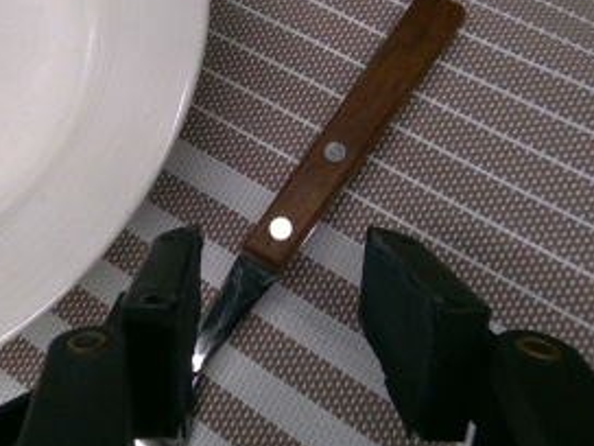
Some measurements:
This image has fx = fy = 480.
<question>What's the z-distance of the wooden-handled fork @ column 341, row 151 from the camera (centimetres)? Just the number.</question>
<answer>14.3</answer>
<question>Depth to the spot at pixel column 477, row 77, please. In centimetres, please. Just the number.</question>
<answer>15.9</answer>
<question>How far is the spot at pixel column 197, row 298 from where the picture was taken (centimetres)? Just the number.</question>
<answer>9.1</answer>
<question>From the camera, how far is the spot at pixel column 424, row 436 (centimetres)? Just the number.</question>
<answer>7.9</answer>
